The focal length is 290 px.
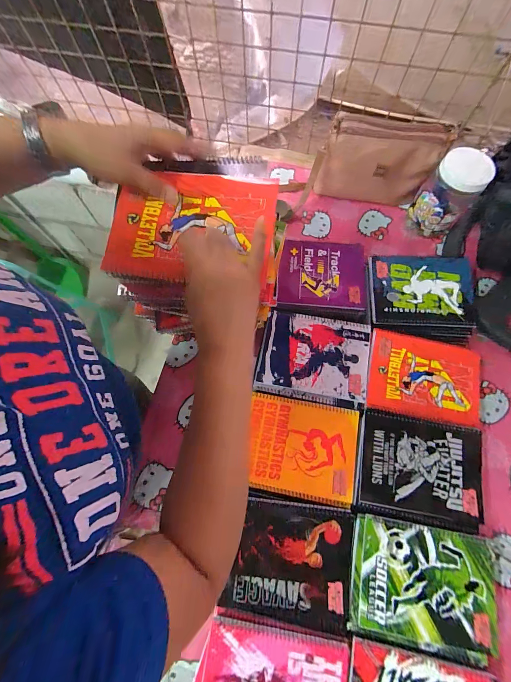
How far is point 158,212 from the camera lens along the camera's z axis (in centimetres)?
36.3

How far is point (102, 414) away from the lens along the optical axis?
0.265m

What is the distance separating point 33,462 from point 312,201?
73.9 cm

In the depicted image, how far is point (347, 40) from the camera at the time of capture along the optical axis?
54.6cm

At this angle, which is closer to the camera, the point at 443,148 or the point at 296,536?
the point at 296,536

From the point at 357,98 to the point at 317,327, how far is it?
20.59 inches

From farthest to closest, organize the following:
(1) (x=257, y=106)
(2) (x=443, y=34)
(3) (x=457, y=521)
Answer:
(1) (x=257, y=106) > (2) (x=443, y=34) > (3) (x=457, y=521)

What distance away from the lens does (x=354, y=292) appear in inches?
22.88

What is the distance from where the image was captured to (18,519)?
171 mm

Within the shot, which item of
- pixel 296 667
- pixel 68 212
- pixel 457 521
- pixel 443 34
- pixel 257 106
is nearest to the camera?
pixel 296 667

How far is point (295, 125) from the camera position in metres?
0.713

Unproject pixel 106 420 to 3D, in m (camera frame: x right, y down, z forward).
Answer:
(-0.138, 0.073, 0.266)

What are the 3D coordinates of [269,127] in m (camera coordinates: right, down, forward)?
(0.036, -0.550, 0.740)

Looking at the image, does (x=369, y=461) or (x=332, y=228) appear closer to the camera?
(x=369, y=461)

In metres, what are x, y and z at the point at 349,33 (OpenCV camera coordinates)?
(0.175, -0.575, 0.537)

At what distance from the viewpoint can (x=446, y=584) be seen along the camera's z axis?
16.94 inches

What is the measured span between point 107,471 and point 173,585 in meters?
0.109

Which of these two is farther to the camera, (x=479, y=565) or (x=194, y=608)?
(x=479, y=565)

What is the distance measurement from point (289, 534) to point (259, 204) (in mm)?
491

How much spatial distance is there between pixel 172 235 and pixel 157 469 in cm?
43.2

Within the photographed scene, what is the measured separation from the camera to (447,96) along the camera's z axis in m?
0.596

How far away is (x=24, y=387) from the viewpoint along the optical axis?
216mm

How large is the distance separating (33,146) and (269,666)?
2.362 feet
